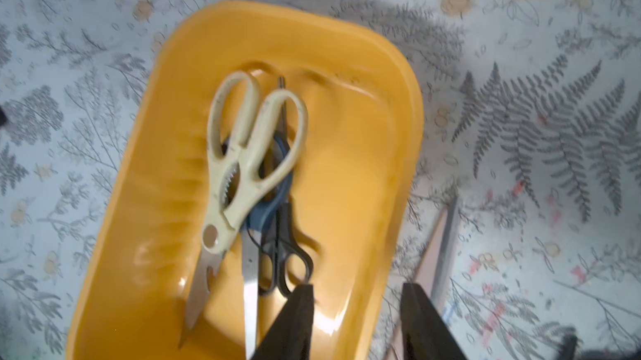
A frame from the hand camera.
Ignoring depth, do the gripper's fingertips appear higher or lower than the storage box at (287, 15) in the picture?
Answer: Lower
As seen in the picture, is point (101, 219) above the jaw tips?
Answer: Yes
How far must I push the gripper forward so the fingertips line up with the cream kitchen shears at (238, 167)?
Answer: 11 centimeters
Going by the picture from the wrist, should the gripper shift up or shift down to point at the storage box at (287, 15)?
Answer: Up
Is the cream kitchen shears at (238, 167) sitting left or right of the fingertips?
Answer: Left
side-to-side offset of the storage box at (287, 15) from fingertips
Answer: 4 centimeters left
